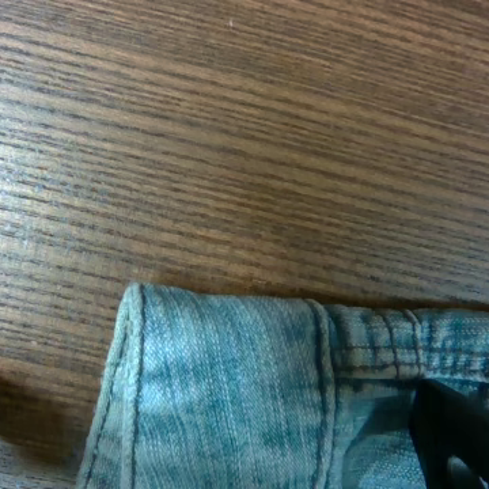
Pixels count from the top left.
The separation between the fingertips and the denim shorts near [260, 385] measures 1.4 cm.
